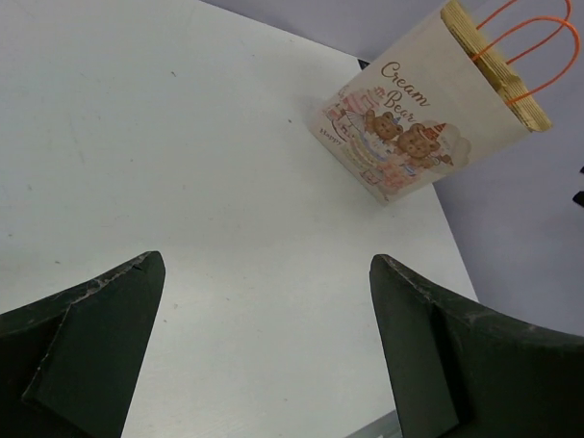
what is distance between the spot at (39, 21) and the spot at (84, 350)
Answer in cm. Reply in plain English.
Approximately 50.7 centimeters.

what is distance of the spot at (468, 358) to the camera
Answer in cm. Reply in plain English.
Roughly 7.3 centimeters from the viewpoint.

Report the depth value at the spot at (139, 220). Answer in cm. Reply in plain English.
The depth is 42.5 centimeters.

Tell me which of the spot at (342, 39) and the spot at (84, 350) sits nearer to the lens. Reply in plain English.
It's the spot at (84, 350).

The spot at (203, 46) nearer to the lens than the spot at (39, 21)? Write 1 for yes and 0 for no.
0

